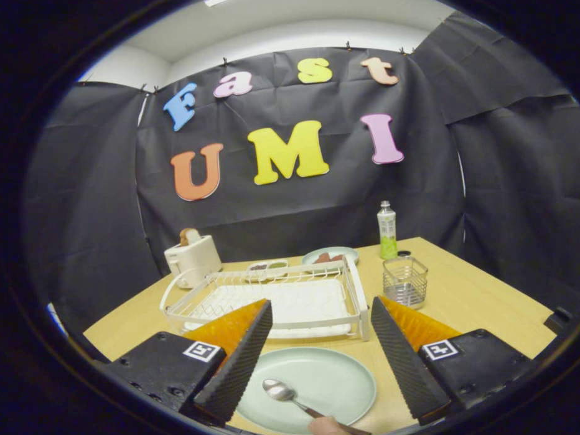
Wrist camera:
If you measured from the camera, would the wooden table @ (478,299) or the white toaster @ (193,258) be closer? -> That's the wooden table.
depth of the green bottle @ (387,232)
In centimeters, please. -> The green bottle @ (387,232) sits about 57.3 centimeters away.
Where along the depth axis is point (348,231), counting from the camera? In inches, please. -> 34.4 inches from the camera.
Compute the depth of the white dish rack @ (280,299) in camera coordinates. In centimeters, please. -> The white dish rack @ (280,299) sits about 46.5 centimeters away.
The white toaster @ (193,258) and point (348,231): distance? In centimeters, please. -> I'd say 65.1 centimeters.
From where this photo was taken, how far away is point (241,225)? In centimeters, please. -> That's 92.7 centimeters.
